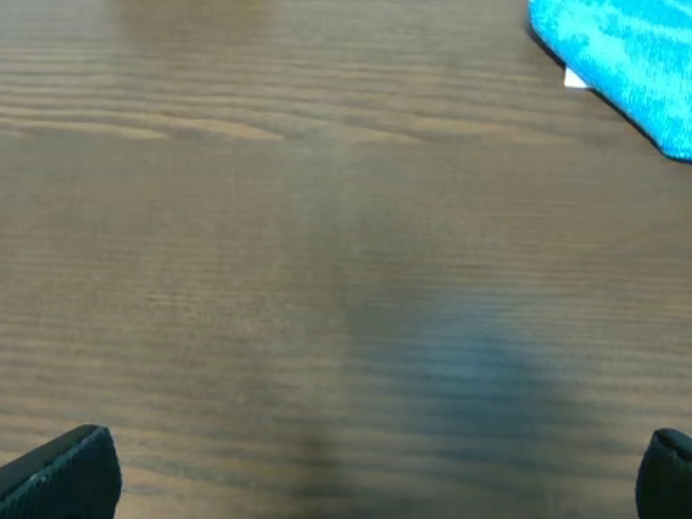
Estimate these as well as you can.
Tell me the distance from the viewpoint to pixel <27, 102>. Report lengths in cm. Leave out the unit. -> 32.5
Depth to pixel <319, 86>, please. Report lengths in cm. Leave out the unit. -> 33.1
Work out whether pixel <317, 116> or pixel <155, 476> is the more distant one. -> pixel <317, 116>
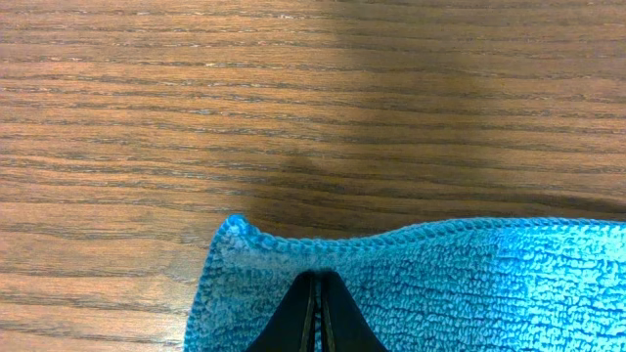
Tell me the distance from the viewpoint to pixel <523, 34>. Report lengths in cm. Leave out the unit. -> 10.7
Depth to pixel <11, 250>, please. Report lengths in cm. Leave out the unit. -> 10.1
